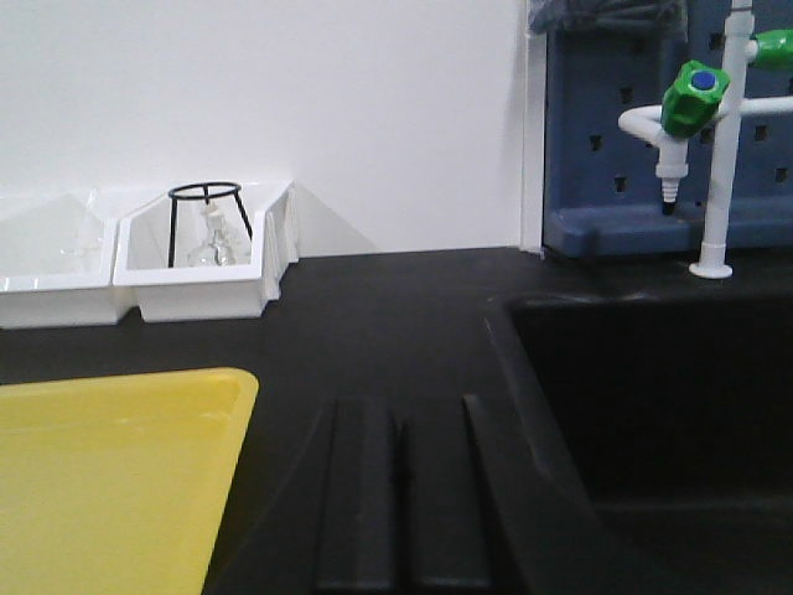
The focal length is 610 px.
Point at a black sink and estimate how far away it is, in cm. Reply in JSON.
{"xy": [669, 397], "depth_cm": 69.9}
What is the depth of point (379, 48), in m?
0.776
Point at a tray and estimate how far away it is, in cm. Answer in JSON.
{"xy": [113, 471], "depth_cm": 41.1}
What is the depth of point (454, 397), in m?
0.472
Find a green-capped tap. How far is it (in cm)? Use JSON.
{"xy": [693, 101], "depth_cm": 50.8}
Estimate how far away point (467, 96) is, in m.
0.797
